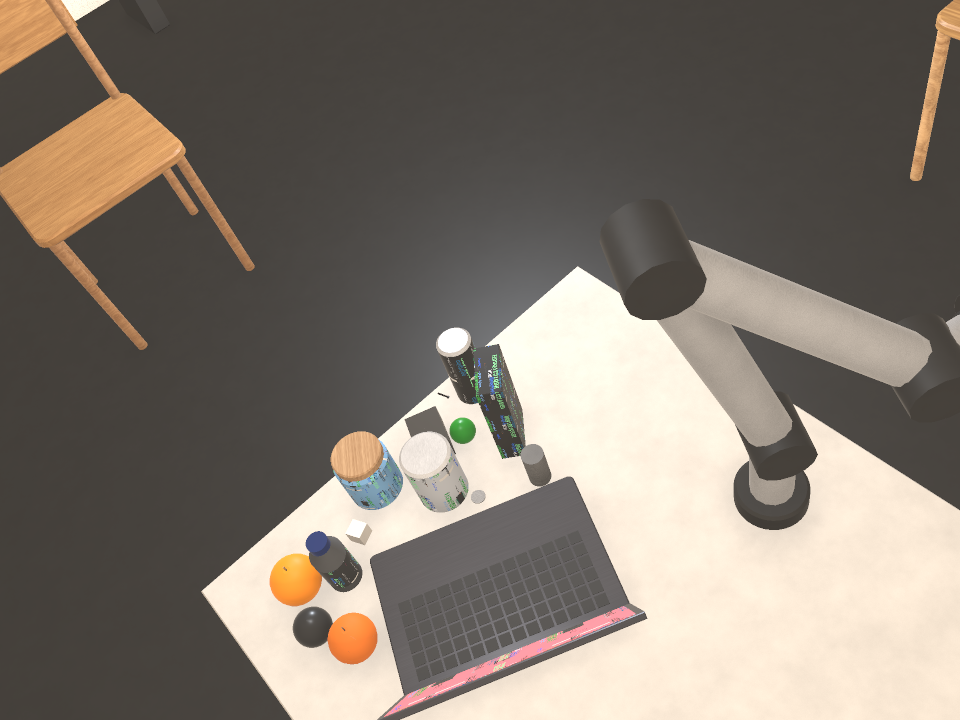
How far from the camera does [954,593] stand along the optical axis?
107.1 cm

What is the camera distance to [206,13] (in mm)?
3644

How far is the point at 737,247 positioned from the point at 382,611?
57.85 inches

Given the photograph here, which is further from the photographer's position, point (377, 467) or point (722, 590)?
point (377, 467)

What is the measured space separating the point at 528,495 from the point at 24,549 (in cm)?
158.3

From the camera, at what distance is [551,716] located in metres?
1.09

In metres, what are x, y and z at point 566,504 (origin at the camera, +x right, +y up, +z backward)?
(0.120, -0.200, -1.245)

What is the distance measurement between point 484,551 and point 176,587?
1138 millimetres

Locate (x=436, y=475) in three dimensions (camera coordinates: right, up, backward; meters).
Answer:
(-0.059, -0.156, -1.214)

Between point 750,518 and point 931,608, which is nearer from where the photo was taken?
point 931,608

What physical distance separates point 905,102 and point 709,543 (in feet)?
5.91

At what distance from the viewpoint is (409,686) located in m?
1.15

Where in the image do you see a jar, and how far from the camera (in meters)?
(366, 470), 1.249 meters

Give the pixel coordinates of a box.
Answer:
(499,400)

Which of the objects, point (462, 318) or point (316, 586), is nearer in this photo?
point (316, 586)

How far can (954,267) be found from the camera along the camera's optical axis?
2102 mm

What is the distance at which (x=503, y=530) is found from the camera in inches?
48.99

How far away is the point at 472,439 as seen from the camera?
1.34 m

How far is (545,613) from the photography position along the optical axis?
1160 millimetres
